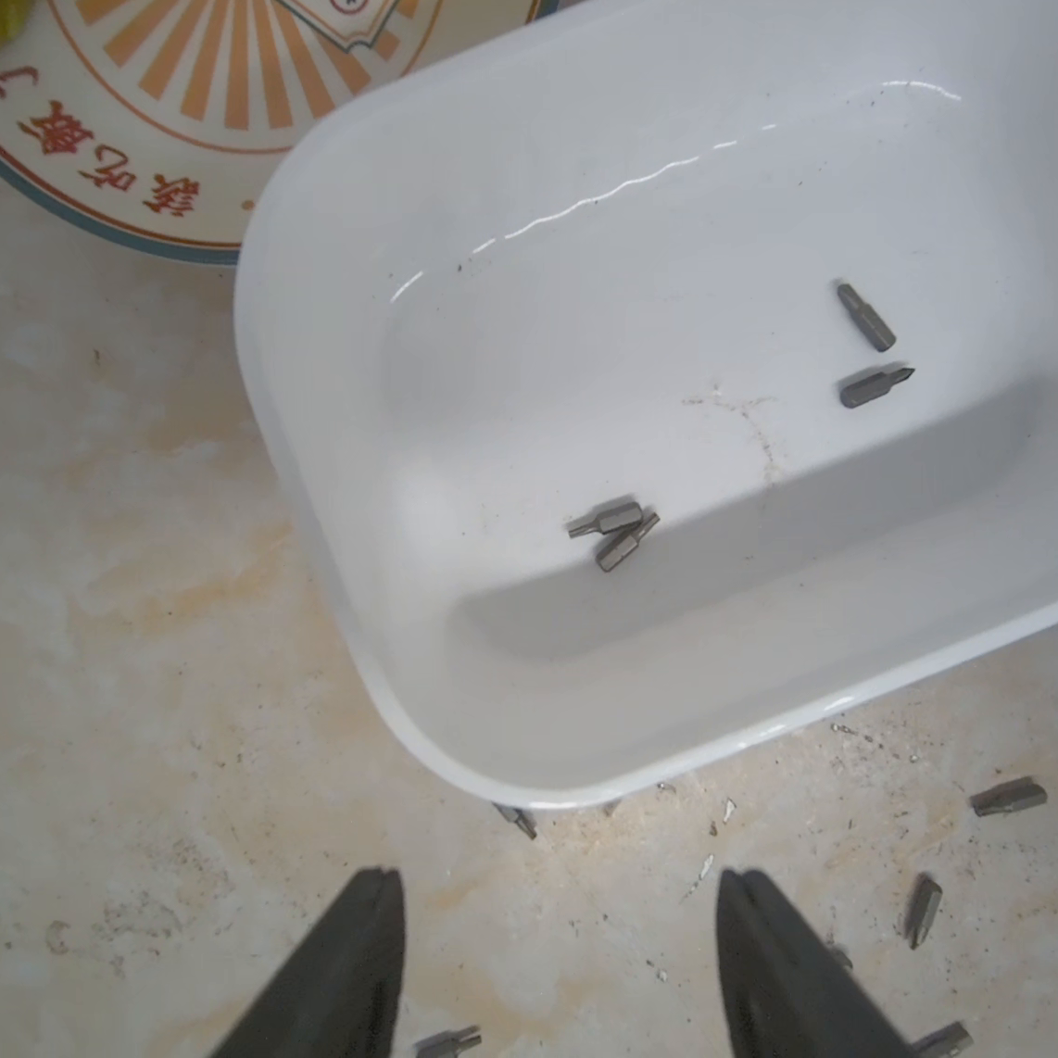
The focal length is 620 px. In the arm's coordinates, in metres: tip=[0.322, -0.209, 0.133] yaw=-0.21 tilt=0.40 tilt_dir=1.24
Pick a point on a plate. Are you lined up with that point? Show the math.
Plate: pixel (183, 56)
Where the gripper would land: (517, 656)
Offset right in the image ≈ -0.101 m
Offset up in the image ≈ 0.175 m
Image right, in the arm's axes = (cos(yaw), sin(yaw)) = (cos(-0.21), sin(-0.21)) = (0.978, -0.208)
Image up, in the arm's axes = (-sin(yaw), cos(yaw)) = (0.208, 0.978)
Move = offset right · image right + offset up · image up = -0.101 · (0.978, -0.208) + 0.175 · (0.208, 0.978) = (-0.062, 0.192) m
New position = tip + move = (0.322, -0.209) + (-0.062, 0.192) = (0.260, -0.017) m
Distance to move = √((-0.062)² + 0.192²) = 0.202 m
Lined up (within 0.02 m)? 0.202 ≥ 0.02, so no
